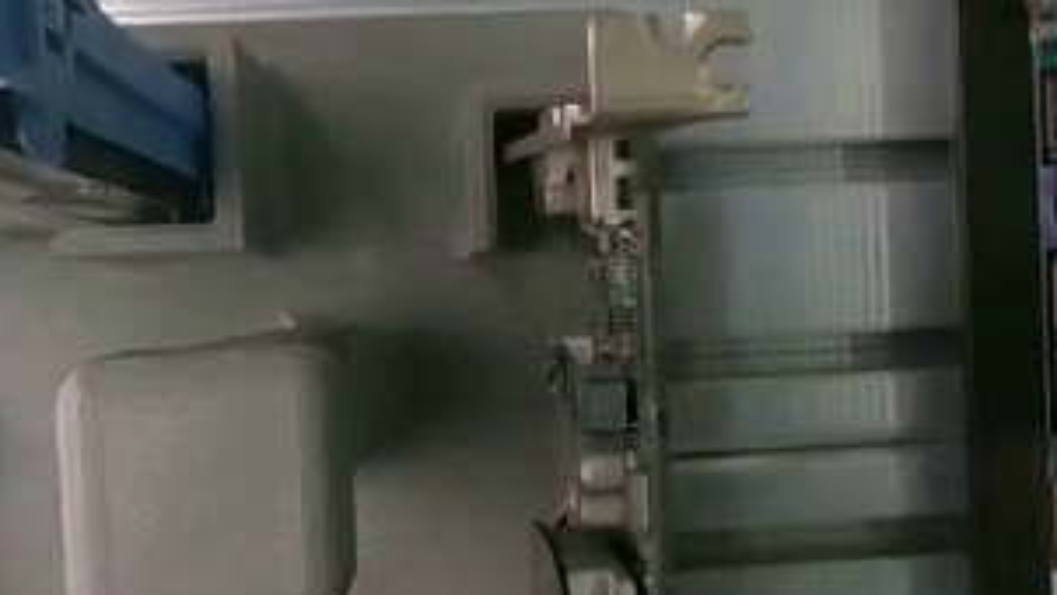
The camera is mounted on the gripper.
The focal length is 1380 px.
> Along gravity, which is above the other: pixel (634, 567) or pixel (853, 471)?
pixel (634, 567)
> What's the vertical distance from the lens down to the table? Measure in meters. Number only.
0.287
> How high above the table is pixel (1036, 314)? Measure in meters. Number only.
0.020
